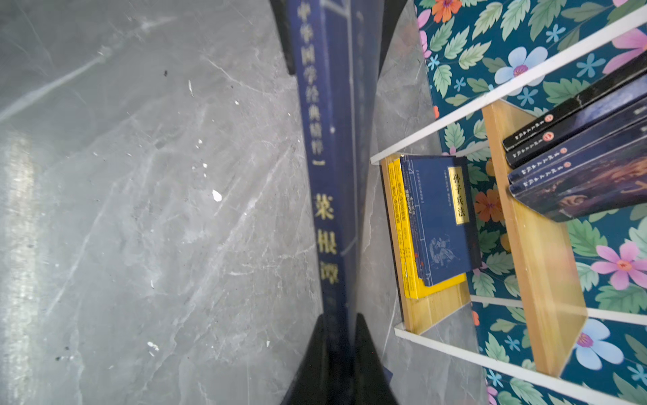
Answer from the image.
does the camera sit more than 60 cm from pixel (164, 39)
no
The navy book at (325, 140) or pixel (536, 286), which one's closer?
navy book at (325, 140)
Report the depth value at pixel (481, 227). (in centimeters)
55.2
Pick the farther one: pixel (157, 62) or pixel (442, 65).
pixel (442, 65)
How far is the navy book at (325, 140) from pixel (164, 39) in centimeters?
33.2
